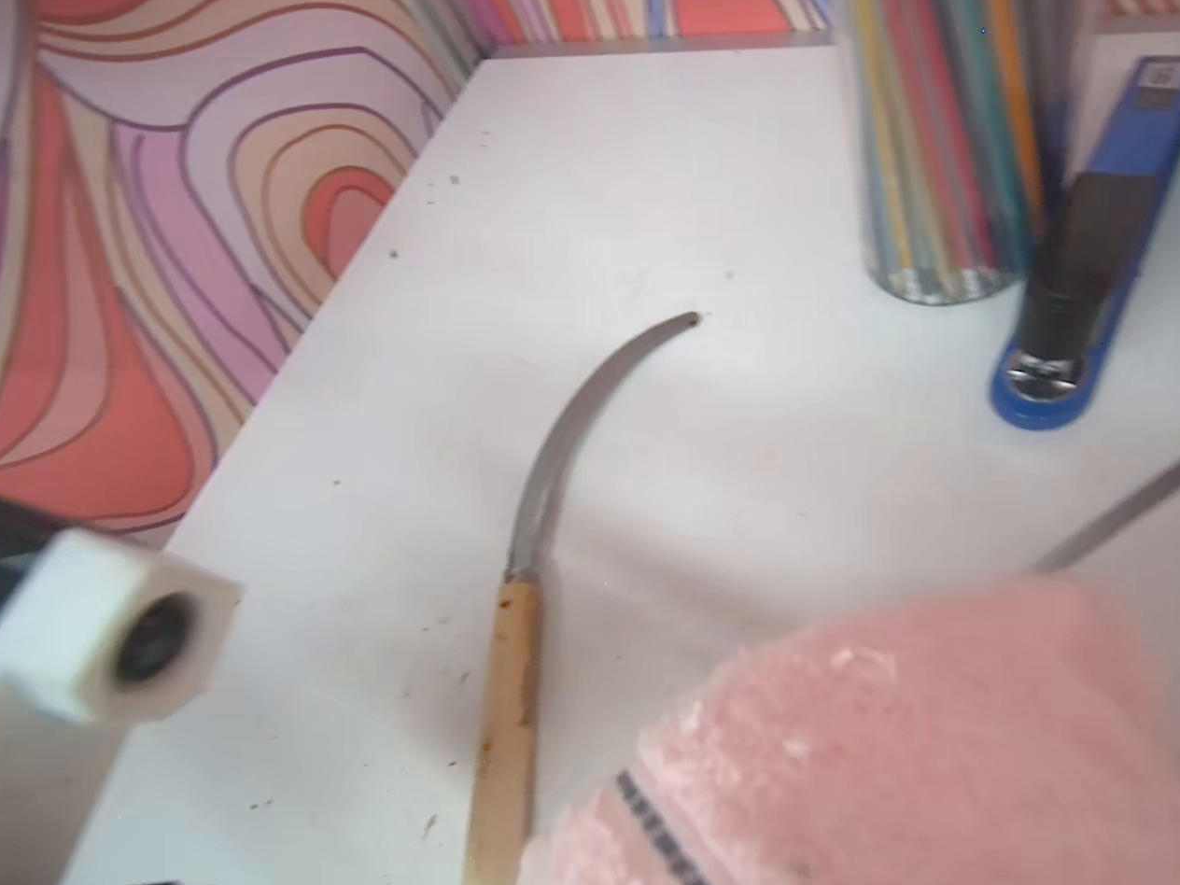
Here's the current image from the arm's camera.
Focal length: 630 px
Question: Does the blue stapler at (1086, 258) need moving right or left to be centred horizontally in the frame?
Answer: left

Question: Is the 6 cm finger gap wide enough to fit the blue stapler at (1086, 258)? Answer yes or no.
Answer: yes

